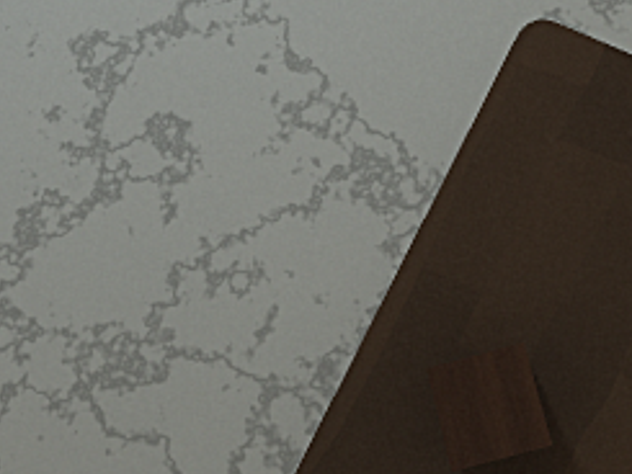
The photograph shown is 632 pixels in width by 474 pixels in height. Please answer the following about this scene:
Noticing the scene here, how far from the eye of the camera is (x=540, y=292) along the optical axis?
341 millimetres

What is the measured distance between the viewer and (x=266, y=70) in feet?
1.267

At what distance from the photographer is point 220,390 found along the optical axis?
366 millimetres

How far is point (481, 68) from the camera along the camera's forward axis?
0.365m

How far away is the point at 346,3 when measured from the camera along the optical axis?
38.4 centimetres

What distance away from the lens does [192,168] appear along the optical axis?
1.265 feet

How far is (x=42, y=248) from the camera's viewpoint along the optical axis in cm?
39.4
